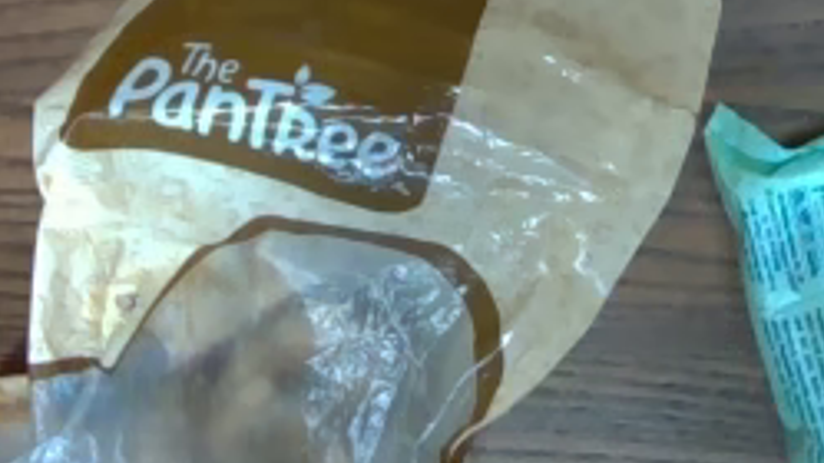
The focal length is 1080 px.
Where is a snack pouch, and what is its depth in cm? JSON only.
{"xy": [368, 117], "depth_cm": 19.8}
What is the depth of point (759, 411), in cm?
25.8
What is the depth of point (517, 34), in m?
0.20
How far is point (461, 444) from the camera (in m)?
0.24
